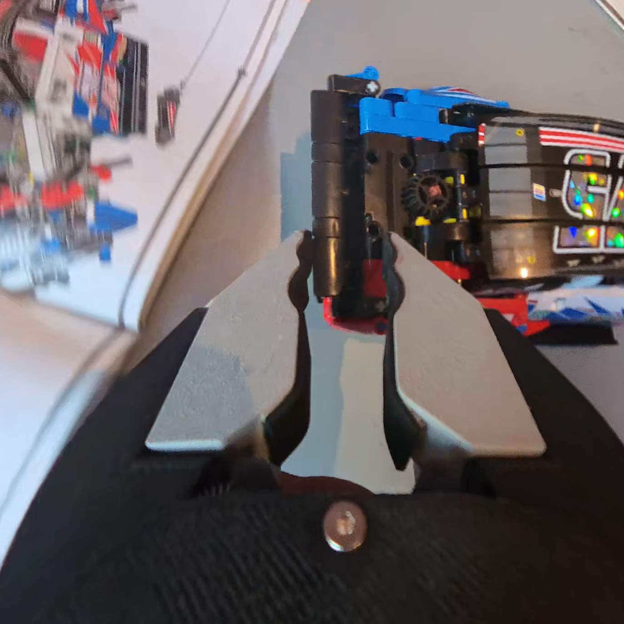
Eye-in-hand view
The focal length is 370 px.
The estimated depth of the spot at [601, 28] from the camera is 23.6 centimeters.
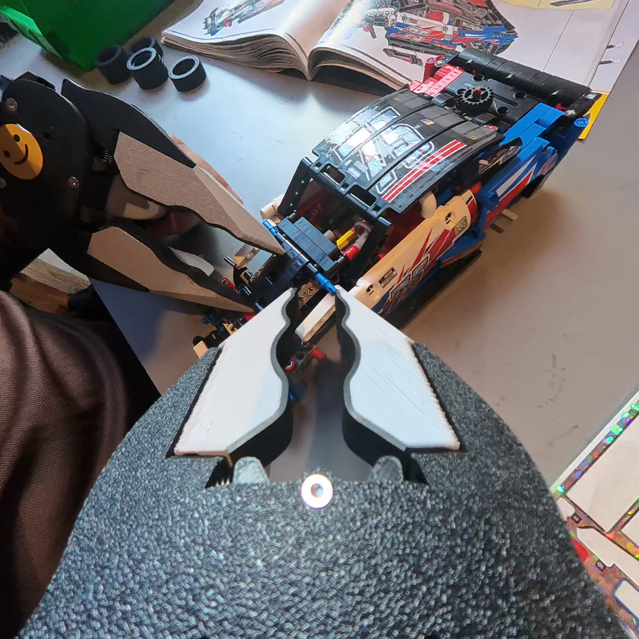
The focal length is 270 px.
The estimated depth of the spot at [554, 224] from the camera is 19.0 centimeters.
